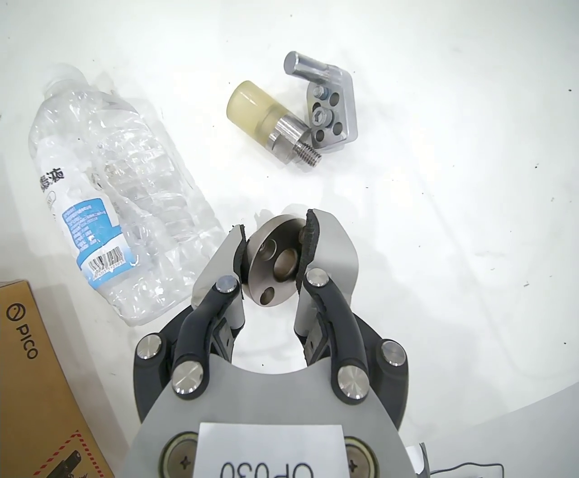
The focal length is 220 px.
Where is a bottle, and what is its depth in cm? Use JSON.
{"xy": [113, 194], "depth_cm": 12.6}
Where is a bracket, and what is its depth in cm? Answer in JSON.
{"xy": [332, 105], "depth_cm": 11.6}
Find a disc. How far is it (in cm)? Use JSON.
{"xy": [259, 272], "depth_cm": 10.2}
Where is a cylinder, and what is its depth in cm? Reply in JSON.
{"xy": [267, 121], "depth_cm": 12.2}
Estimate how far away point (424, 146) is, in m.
0.123
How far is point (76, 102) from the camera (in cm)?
12.8
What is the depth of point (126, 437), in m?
0.236
